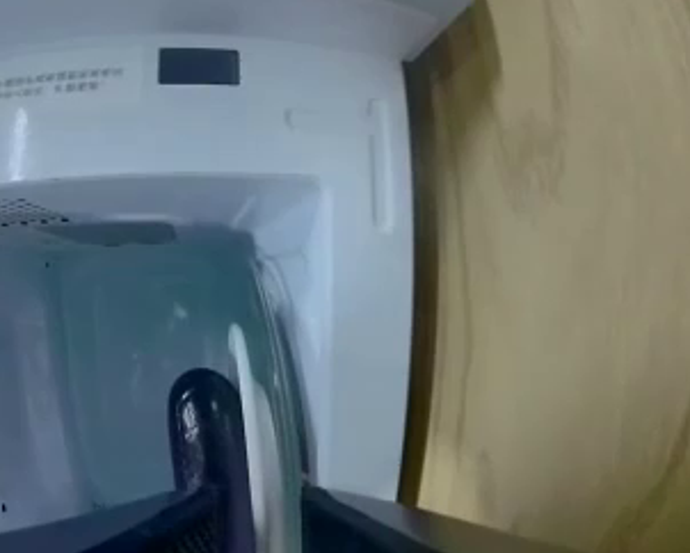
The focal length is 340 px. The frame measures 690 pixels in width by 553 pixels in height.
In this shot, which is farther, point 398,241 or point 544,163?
point 398,241

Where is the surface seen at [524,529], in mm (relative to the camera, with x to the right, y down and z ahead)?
(58, 73, 88)

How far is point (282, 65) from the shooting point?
95 mm

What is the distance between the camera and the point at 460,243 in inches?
4.76

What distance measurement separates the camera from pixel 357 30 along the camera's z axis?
9.6cm

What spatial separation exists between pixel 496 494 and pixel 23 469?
31.0cm

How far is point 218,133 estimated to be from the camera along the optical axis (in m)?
0.088

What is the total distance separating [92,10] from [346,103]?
0.076 meters

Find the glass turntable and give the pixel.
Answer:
(289, 398)

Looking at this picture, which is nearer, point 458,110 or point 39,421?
point 458,110

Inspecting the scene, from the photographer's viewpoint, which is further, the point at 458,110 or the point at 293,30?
the point at 458,110

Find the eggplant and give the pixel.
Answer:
[209, 476]

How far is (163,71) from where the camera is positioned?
0.080 meters

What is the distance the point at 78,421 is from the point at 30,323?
0.101 metres

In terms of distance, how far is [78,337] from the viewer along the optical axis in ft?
0.754

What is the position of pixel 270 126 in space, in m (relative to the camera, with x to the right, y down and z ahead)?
(-0.020, -0.043, 0.094)

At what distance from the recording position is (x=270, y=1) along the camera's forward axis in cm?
7.9

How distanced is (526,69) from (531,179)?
0.031 metres

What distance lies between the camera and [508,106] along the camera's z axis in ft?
0.323
